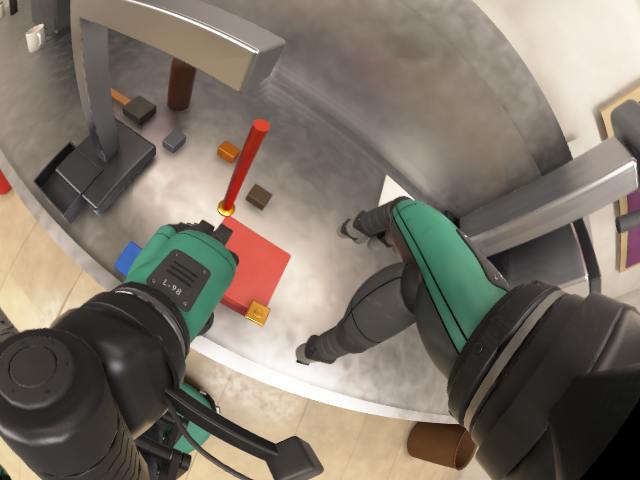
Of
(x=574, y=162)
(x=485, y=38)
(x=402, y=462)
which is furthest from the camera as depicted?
(x=402, y=462)

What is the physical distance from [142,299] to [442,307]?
0.424 feet

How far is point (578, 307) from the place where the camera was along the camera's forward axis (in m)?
0.03

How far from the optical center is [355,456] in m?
1.20

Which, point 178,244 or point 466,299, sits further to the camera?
point 178,244

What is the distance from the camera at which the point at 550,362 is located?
0.03 m

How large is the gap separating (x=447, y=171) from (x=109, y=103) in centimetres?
104.1

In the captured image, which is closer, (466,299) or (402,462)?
(466,299)

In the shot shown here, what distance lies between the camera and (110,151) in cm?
34.3

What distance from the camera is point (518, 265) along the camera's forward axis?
0.80 metres

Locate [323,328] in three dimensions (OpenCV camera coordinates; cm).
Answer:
(0.8, 20.3, 52.7)

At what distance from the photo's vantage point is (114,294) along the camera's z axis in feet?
0.26

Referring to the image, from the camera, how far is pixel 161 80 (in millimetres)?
509

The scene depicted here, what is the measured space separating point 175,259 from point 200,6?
0.729ft

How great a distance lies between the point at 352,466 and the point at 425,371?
1.29 meters

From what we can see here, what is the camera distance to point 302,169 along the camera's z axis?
0.66 meters

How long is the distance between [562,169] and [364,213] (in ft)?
3.10

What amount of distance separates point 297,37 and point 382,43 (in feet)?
0.92

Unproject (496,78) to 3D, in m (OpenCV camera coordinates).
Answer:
(0.565, -0.517, 0.499)

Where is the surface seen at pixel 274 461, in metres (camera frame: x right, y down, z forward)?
(-0.022, 0.108, 0.080)

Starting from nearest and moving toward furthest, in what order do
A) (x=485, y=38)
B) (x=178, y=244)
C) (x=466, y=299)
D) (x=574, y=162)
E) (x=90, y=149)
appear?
(x=466, y=299) → (x=178, y=244) → (x=90, y=149) → (x=485, y=38) → (x=574, y=162)

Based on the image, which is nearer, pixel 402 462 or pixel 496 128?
pixel 496 128

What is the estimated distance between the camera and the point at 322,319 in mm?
534
